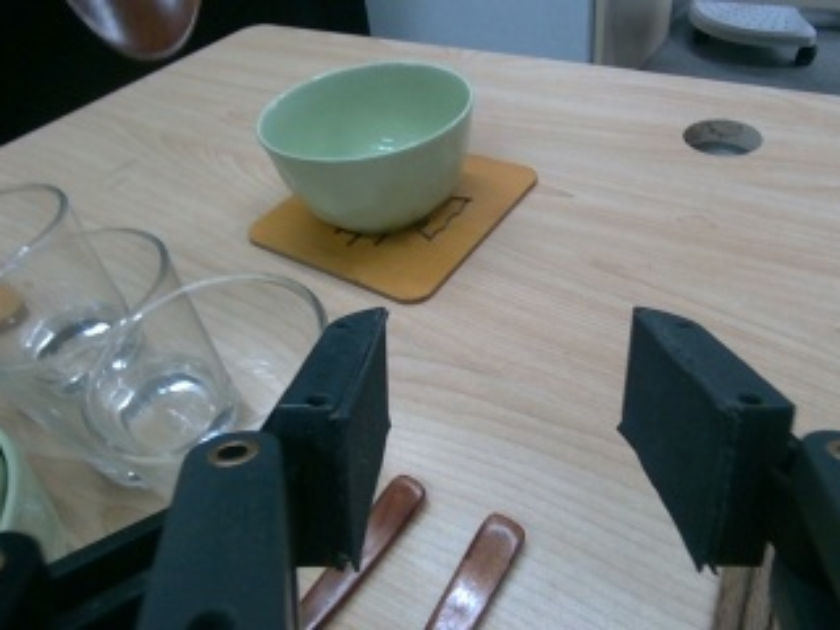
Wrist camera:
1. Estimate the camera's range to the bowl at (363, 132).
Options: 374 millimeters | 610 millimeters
374 millimeters
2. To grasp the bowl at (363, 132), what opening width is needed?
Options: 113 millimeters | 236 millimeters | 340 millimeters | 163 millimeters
113 millimeters
